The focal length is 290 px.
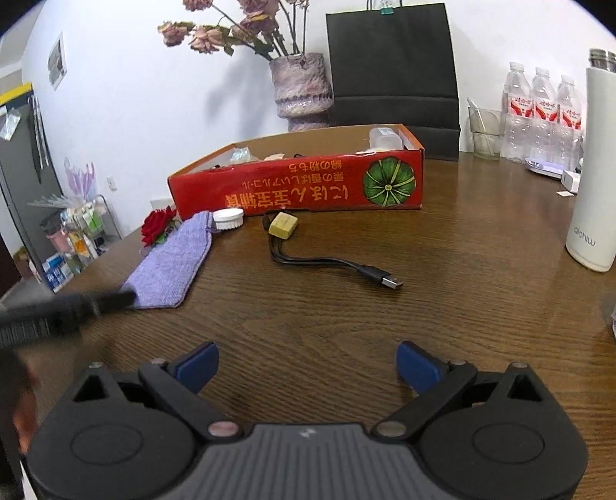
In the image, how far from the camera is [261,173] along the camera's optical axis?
0.311m

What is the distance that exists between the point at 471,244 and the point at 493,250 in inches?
0.90

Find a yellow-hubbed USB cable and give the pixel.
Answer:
[283, 224]

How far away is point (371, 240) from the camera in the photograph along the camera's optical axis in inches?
10.45

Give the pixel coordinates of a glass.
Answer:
(485,132)

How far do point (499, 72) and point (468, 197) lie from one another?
0.389 metres

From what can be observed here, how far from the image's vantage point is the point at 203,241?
0.985ft

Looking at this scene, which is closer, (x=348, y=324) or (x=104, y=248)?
(x=348, y=324)

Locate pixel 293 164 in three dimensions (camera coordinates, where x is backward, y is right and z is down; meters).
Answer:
(-0.298, -0.018, -0.122)

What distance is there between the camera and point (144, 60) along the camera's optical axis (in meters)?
0.713

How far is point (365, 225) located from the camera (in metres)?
0.292

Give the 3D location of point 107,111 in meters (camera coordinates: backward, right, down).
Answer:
(-0.950, -0.984, -0.800)

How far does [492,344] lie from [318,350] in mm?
112

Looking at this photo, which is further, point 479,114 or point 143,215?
point 143,215

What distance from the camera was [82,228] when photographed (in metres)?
1.231

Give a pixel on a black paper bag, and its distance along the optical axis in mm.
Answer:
[392,73], 427 mm

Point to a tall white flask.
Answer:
(594, 173)

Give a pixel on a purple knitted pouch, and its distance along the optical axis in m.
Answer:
(173, 262), 0.275 m

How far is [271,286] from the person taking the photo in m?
0.231

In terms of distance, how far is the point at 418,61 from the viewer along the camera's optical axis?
15.24 inches

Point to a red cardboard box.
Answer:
[300, 184]

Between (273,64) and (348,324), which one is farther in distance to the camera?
(273,64)

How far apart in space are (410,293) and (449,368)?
0.117 m
